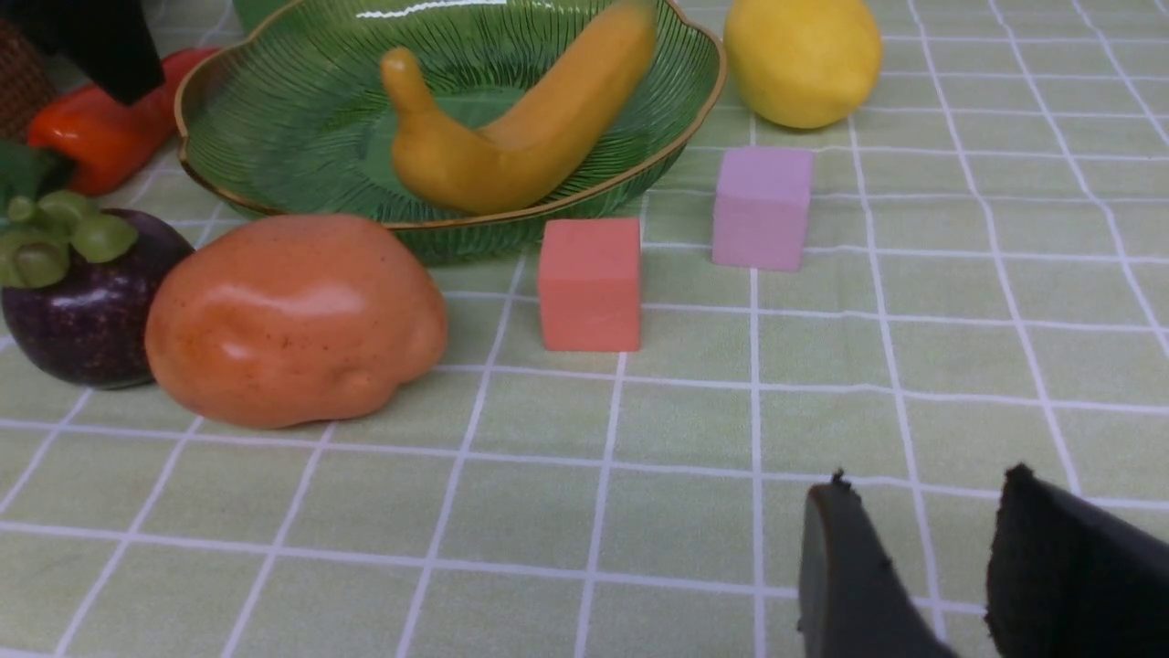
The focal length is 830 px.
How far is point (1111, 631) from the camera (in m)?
0.082
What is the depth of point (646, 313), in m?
0.316
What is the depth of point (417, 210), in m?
0.369
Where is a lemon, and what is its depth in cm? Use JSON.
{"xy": [801, 44], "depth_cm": 38.2}
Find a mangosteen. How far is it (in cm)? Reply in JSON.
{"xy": [91, 257], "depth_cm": 27.6}
